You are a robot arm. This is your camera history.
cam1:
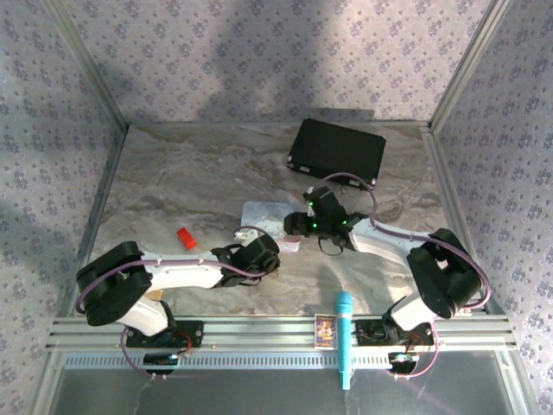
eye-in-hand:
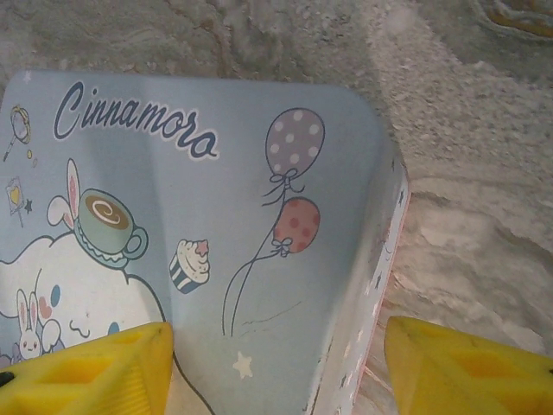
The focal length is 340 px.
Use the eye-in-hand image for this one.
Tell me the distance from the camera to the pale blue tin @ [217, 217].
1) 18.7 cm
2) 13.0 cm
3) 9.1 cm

3

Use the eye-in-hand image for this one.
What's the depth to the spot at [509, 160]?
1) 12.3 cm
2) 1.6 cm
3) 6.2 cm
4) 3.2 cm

1

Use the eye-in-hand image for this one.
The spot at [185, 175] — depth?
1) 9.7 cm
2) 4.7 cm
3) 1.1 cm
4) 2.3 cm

1

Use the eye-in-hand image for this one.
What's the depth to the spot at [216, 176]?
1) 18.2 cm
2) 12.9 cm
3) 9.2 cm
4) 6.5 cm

3

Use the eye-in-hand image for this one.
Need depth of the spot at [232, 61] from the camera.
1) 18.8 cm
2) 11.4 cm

1

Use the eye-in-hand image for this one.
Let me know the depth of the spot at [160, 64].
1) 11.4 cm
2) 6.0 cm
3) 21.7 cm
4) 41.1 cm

3

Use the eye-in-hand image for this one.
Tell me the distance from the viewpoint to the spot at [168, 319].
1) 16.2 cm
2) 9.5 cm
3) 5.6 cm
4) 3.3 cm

2

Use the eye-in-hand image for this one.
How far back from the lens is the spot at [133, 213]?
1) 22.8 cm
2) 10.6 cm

2

